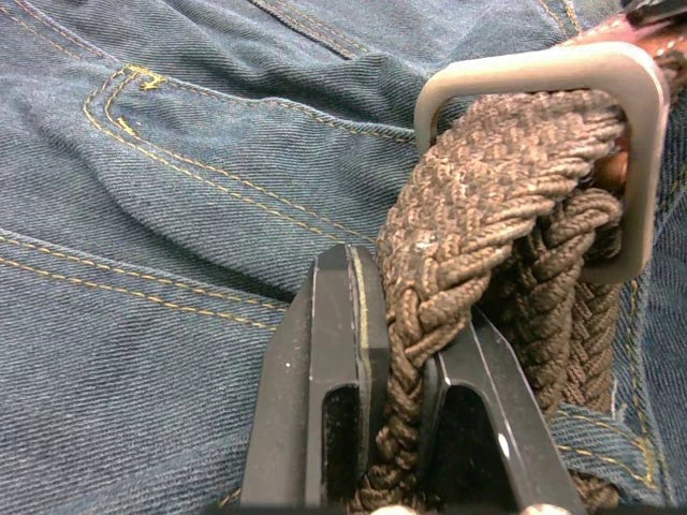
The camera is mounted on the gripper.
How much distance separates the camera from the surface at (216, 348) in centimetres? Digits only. 8.7
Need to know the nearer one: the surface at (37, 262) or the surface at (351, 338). surface at (351, 338)
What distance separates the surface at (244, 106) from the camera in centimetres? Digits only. 12.2
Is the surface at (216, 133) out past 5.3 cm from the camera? Yep.
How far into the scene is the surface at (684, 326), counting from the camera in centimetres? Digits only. 10.2
